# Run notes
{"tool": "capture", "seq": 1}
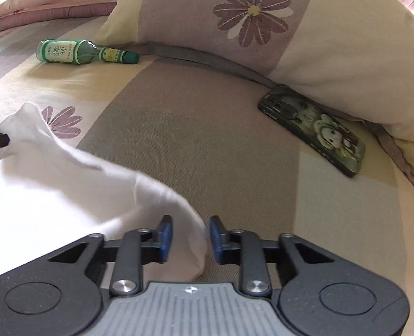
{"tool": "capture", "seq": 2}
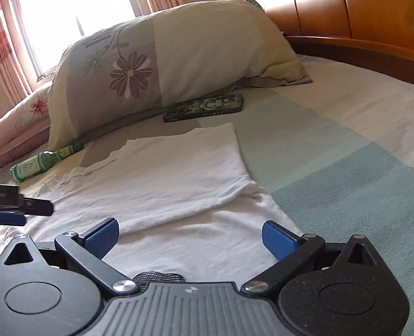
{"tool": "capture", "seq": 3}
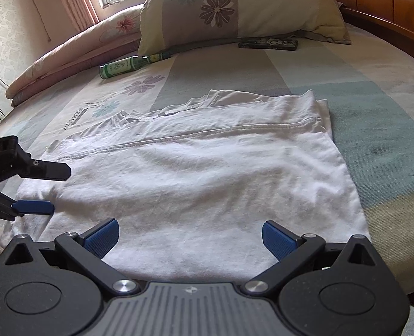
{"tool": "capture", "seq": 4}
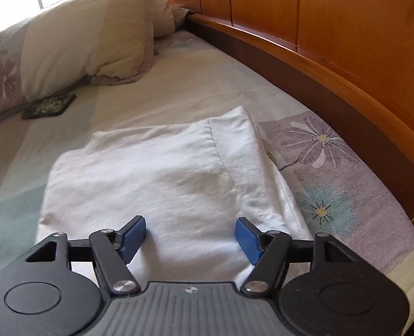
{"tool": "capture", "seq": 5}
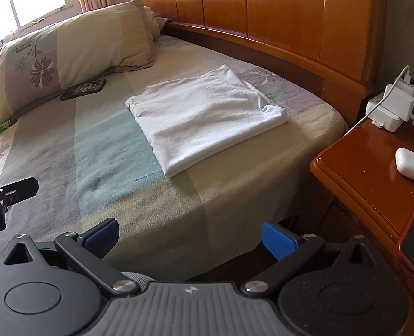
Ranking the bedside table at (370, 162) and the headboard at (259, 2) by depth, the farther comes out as the headboard.
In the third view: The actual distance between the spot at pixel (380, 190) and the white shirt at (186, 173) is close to 20.1 cm.
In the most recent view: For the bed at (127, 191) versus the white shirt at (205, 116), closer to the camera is the bed.
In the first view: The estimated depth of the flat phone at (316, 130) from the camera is 26.2 cm.
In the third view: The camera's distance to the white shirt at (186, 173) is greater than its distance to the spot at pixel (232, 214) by 4.3 cm.
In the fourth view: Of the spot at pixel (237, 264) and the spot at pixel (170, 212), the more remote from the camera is the spot at pixel (170, 212).
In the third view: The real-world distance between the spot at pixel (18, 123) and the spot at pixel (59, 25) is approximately 223.3 cm.
